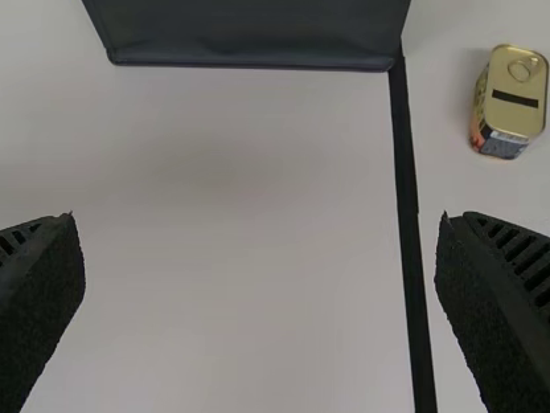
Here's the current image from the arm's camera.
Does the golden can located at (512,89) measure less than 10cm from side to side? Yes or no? yes
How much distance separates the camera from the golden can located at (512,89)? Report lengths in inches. 18.7in from the camera.
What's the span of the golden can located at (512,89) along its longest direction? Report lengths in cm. Maybe 10.8cm.
